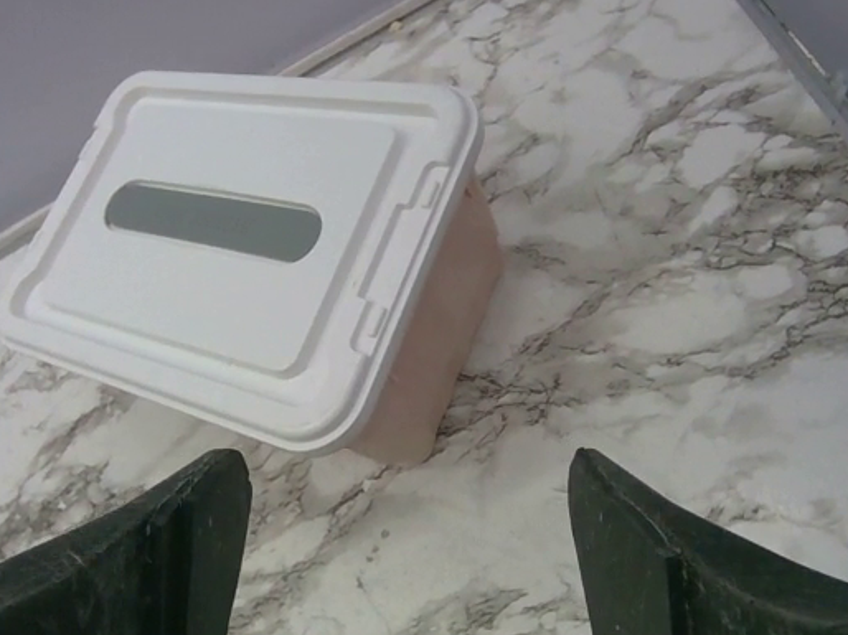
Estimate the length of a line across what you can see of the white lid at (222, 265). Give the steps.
True size ≈ 20.4 cm
Edge pixels: (166, 403), (298, 80)
Size in pixels = √((298 - 166)² + (403 - 80)²) = 349 px
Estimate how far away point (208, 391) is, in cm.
37.2
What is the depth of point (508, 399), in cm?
47.7
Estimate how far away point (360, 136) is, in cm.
39.4
